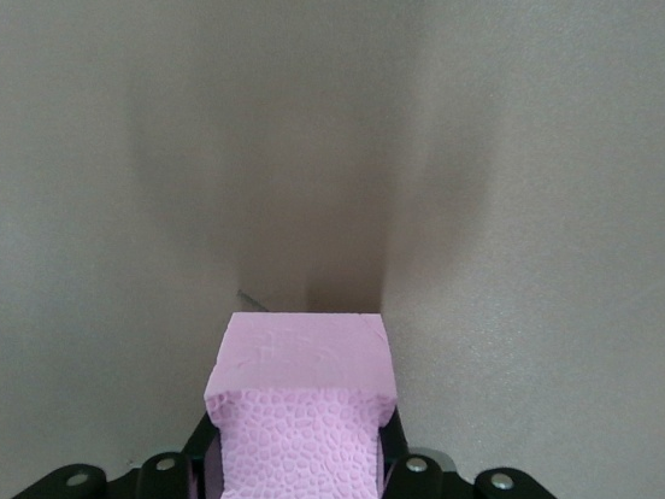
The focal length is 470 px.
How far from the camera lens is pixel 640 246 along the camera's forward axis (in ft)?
0.572

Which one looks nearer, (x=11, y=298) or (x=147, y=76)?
(x=147, y=76)

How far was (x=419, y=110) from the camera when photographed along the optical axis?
7.01 inches

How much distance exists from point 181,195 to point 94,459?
0.157 meters

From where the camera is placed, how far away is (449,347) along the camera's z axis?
0.646ft

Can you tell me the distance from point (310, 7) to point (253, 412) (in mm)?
145

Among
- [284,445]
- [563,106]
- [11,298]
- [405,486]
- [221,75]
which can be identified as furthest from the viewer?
[11,298]

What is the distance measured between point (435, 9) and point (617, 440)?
0.616 ft

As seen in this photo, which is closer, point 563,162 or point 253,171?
point 563,162

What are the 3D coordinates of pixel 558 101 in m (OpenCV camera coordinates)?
(0.081, -0.053, 0.169)

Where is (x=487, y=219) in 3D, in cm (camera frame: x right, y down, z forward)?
(6.0, -1.1, 18.3)

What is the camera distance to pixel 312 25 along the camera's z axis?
17.8cm

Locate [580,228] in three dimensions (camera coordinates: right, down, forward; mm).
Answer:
(94, -8, 177)

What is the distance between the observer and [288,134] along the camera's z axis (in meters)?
0.189

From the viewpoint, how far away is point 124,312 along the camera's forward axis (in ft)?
0.730

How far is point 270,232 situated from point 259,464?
0.096 meters

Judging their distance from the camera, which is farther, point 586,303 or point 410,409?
point 410,409

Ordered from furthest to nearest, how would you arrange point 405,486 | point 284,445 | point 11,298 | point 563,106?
point 11,298 → point 563,106 → point 284,445 → point 405,486

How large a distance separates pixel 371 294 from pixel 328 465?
0.078m

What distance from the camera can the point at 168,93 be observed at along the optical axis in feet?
0.638

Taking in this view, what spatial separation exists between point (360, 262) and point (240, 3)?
111mm

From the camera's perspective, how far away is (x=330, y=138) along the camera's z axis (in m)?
0.187

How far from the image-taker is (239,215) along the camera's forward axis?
0.201m
